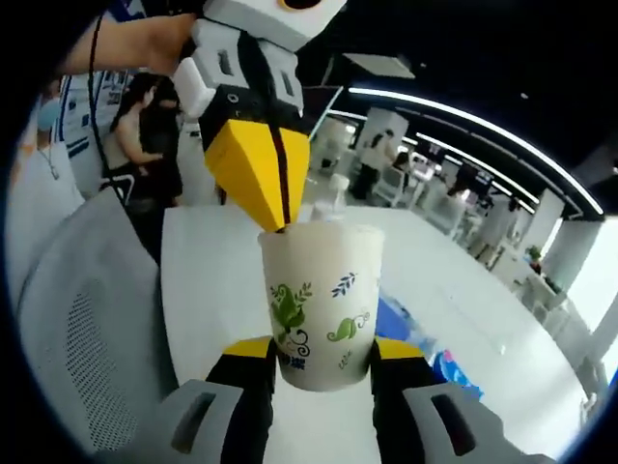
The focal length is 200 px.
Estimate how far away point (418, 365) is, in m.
0.070
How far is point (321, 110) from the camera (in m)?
0.458
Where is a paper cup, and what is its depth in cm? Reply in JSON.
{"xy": [323, 266], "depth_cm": 7.6}
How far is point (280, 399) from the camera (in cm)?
17.5
